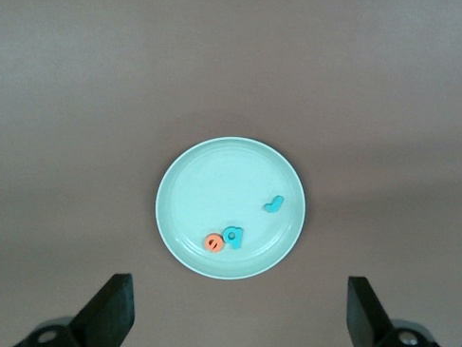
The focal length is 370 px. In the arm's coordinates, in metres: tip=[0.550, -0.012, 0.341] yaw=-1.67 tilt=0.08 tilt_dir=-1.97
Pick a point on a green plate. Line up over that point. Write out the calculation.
Green plate: pixel (217, 183)
Where the gripper would land: (237, 159)
Error right in the image ≈ -0.028 m
Error up in the image ≈ -0.031 m
Image right, in the arm's axes = (cos(yaw), sin(yaw)) = (cos(-1.67), sin(-1.67)) = (-0.099, -0.995)
Image up, in the arm's axes = (-sin(yaw), cos(yaw)) = (0.995, -0.099)
Move = error right × image right + error up × image up = -0.028 × (-0.099, -0.995) + (-0.031) × (0.995, -0.099) = (-0.028, 0.031) m
New position = tip + move = (0.550, -0.012) + (-0.028, 0.031) = (0.522, 0.019) m
Distance to move = √((-0.028)² + 0.031²) = 0.042 m
Already lined up (within 0.02 m)? 0.042 ≥ 0.02, so no
